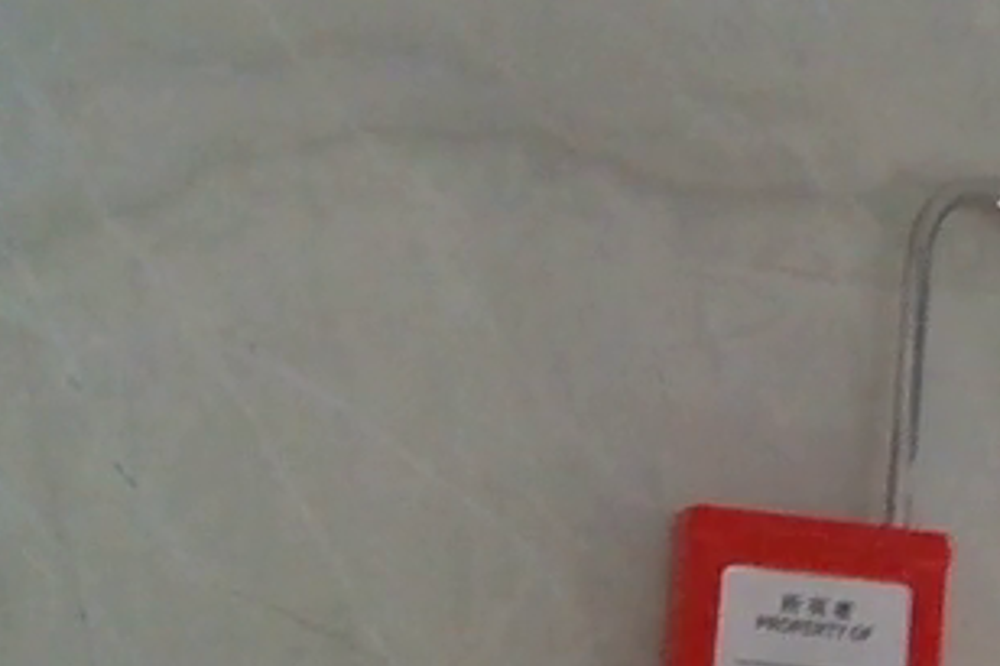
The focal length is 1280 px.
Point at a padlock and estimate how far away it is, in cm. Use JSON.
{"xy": [803, 648], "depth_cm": 17.8}
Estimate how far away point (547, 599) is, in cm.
19.5
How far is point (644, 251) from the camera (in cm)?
20.4
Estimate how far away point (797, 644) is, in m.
0.178
